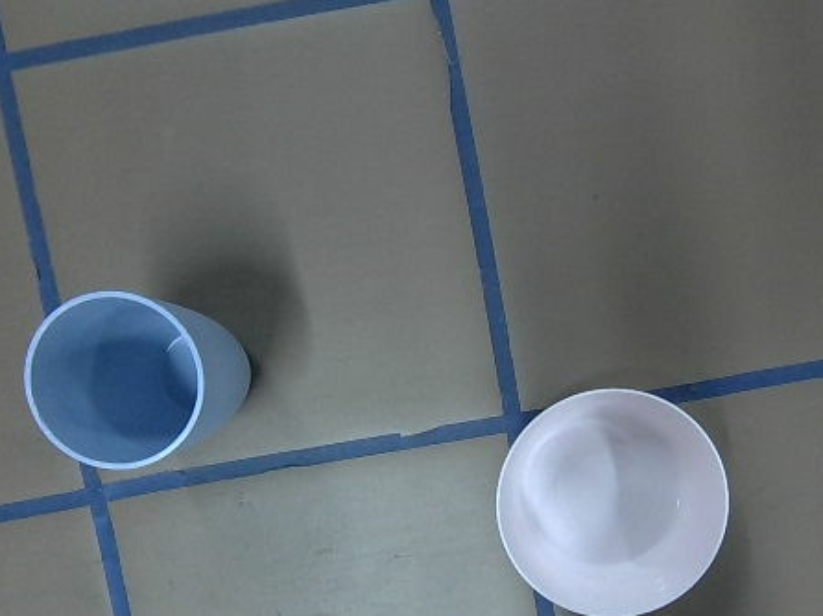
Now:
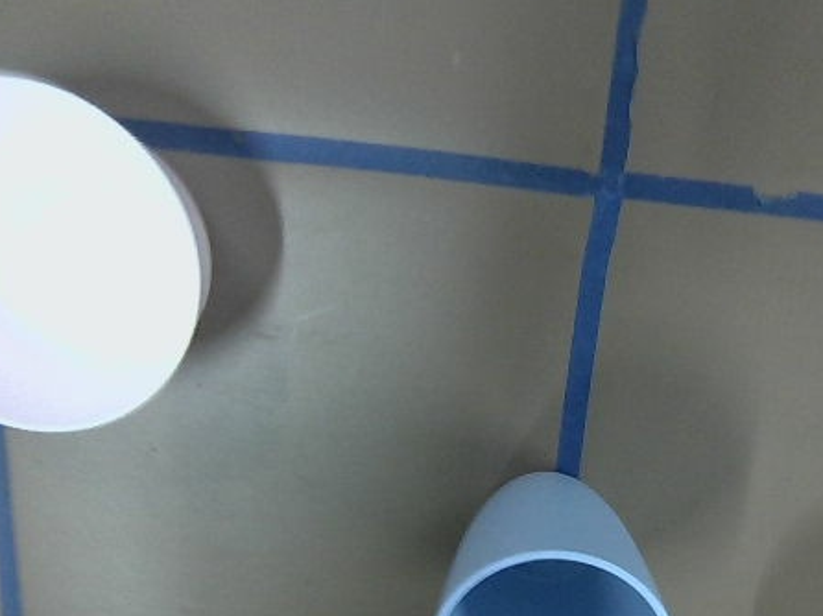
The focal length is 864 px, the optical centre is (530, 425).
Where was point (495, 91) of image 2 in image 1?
out of view
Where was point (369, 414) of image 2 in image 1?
[810, 551]
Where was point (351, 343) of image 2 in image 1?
[788, 504]
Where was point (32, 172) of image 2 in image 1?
[569, 445]
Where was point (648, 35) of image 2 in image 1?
out of view
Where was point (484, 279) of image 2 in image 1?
out of view
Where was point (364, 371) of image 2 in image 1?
[801, 521]
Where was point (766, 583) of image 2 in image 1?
out of view
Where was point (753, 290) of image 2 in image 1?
out of view
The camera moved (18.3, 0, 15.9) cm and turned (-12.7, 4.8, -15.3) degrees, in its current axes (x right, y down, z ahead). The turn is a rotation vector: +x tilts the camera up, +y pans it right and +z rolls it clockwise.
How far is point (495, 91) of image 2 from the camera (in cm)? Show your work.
Match in image 1: out of view, so can't triangulate
Depth: about 32.9 cm
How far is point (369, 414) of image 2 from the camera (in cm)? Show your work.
Match in image 1: (810, 551)
Lens distortion: small
Corrected for the turn = (810, 551) rotated by (12.7, -4.8, 15.3) degrees = (713, 417)
Disparity in x = 713 - 369 = 344 px
Pixels from centre = 713 - 530 = 183 px
Depth = (focal length * move right - pixels from centre * move ahead) / disparity = (864 * 18.3 - 183 * 15.9) / 344 = (15811.2 - 2909.7) / 344 = 12901.5 / 344 = 37.5 cm
